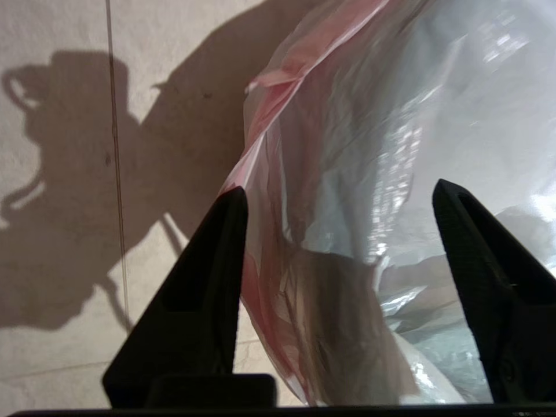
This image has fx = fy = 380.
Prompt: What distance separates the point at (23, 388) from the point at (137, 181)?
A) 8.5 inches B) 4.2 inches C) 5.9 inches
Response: A

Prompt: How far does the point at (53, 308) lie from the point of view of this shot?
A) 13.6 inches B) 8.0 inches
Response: A

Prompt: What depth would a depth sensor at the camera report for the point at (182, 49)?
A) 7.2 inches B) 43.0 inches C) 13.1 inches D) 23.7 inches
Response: C

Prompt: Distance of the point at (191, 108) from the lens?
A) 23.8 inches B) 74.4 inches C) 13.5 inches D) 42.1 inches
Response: C

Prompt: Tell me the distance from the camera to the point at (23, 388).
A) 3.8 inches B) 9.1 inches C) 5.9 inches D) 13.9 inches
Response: D

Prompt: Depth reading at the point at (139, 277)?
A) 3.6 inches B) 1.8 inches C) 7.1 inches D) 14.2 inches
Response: D

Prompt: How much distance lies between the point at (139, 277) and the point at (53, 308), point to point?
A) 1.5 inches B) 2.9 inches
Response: B

